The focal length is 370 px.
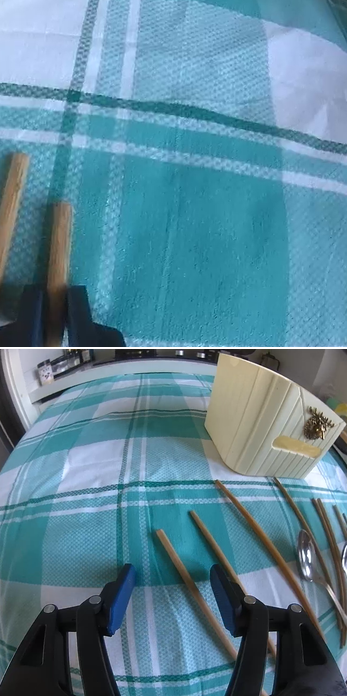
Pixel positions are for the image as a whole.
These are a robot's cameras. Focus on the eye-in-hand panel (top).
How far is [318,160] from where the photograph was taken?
0.174 meters

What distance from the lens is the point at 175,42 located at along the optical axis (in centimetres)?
18.0

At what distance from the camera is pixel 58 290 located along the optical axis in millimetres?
115

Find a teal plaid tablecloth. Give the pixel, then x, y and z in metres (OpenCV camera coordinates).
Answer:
(209,84), at (0.019, -0.042, 0.174)

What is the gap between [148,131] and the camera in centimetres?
15.3

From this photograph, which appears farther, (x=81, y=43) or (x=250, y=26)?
(x=250, y=26)

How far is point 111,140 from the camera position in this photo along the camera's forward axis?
14.7 cm

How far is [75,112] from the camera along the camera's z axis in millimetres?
148

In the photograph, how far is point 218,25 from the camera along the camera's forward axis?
0.194 meters

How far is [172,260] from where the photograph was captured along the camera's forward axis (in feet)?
0.437

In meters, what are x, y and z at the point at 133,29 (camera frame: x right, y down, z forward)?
(-0.017, -0.073, 0.177)

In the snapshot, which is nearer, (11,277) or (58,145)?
(11,277)

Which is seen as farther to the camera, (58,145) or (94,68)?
(94,68)

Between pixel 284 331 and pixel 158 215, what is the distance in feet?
0.231

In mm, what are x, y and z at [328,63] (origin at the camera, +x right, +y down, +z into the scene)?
(103, -67, 211)

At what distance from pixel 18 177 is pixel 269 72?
13.9 cm

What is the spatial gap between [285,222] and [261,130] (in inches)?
1.74

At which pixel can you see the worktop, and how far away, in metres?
(209,204), 0.147 metres

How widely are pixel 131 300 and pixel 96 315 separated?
1.3cm
